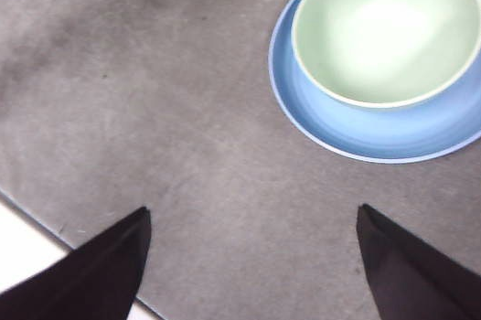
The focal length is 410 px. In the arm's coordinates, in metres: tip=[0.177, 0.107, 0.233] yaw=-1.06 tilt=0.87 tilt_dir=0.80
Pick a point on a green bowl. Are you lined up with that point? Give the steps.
Green bowl: at (389, 27)
Spot straight below the gripper: (343, 280)
Gap right in the picture ≈ 0.060 m
Gap up in the picture ≈ 0.212 m
Picture right, in the arm's axes = (cos(yaw), sin(yaw)) = (cos(-1.06), sin(-1.06)) = (0.489, -0.872)
Picture up, in the arm's axes = (-sin(yaw), cos(yaw)) = (0.872, 0.489)
Move = gap right * picture right + gap up * picture up = 0.060 * (0.489, -0.872) + 0.212 * (0.872, 0.489) = (0.214, 0.051) m
New position = tip + move = (0.177, 0.107) + (0.214, 0.051) = (0.391, 0.158) m
Distance to move = sqrt(0.214^2 + 0.051^2) = 0.220 m
Lined up (within 0.02 m)? 0.220 >= 0.02, so no
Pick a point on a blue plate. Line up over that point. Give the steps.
Blue plate: at (430, 130)
Spot straight below the gripper: (343, 280)
Gap right in the picture ≈ 0.077 m
Gap up in the picture ≈ 0.109 m
Picture right, in the arm's axes = (cos(yaw), sin(yaw)) = (cos(-1.06), sin(-1.06)) = (0.489, -0.872)
Picture up, in the arm's axes = (-sin(yaw), cos(yaw)) = (0.872, 0.489)
Move = gap right * picture right + gap up * picture up = 0.077 * (0.489, -0.872) + 0.109 * (0.872, 0.489) = (0.133, -0.014) m
New position = tip + move = (0.177, 0.107) + (0.133, -0.014) = (0.310, 0.093) m
Distance to move = sqrt(0.133^2 + (-0.014)^2) = 0.134 m
Lined up before the move (within 0.02 m)? 0.134 >= 0.02, so no
